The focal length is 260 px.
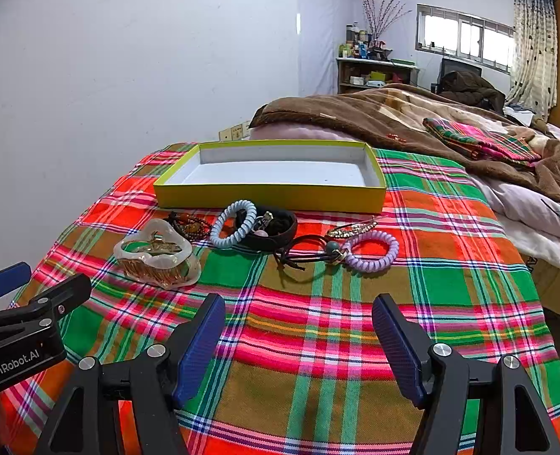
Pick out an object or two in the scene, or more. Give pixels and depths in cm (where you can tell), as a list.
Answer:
- lilac coil hair tie (370,251)
- shallow yellow-green box (274,198): 28.0 cm
- plaid cloth (319,328): 16.9 cm
- black band (282,232)
- brown blanket (382,114): 68.3 cm

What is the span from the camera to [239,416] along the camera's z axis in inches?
4.77

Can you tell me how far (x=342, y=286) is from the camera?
0.200 metres

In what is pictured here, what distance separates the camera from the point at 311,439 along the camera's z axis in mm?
109

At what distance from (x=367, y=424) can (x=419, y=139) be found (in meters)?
0.679

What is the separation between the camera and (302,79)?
1708 millimetres

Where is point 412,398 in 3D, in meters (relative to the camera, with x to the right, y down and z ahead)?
(0.040, 0.052, 0.058)

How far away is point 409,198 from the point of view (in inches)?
11.55

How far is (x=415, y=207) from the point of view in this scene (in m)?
0.278

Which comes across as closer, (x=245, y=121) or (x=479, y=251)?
(x=479, y=251)

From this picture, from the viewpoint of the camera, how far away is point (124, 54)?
695 mm

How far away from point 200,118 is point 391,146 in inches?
37.76

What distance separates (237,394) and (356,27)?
2.941 meters

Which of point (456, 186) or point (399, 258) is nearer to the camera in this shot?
point (399, 258)

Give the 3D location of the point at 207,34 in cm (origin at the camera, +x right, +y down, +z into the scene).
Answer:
(-36.7, -92.5, 95.8)

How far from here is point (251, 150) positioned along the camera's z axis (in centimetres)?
40.5

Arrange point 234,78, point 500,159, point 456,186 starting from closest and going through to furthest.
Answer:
1. point 456,186
2. point 500,159
3. point 234,78

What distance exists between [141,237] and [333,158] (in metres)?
0.296
